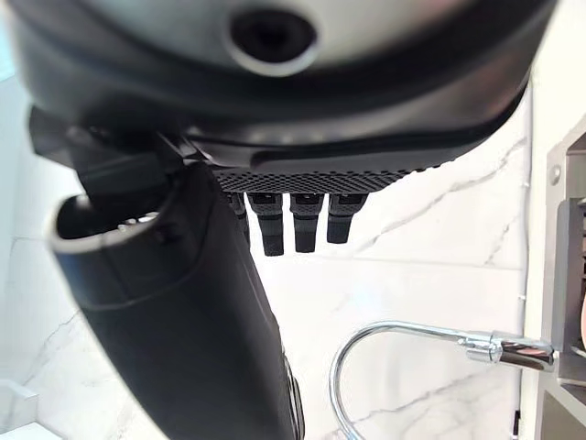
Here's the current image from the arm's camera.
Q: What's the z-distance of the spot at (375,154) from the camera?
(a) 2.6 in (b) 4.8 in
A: (a) 2.6 in
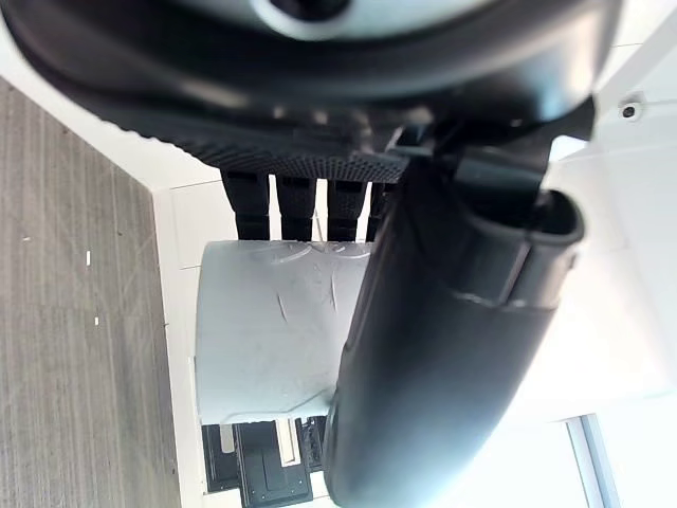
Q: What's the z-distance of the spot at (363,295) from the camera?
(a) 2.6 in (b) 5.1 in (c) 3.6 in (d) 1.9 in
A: (a) 2.6 in
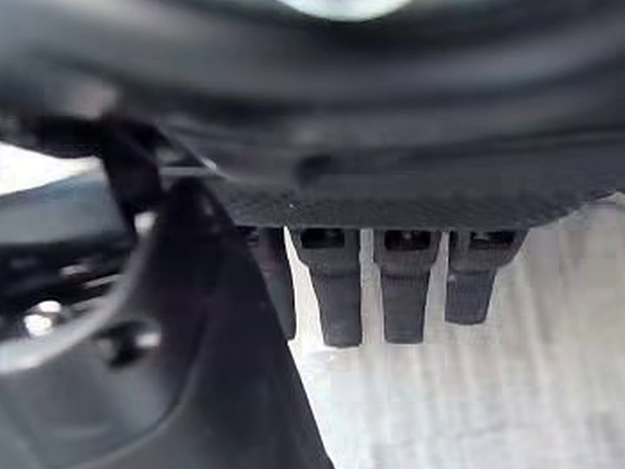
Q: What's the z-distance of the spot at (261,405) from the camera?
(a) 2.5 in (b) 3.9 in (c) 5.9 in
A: (a) 2.5 in
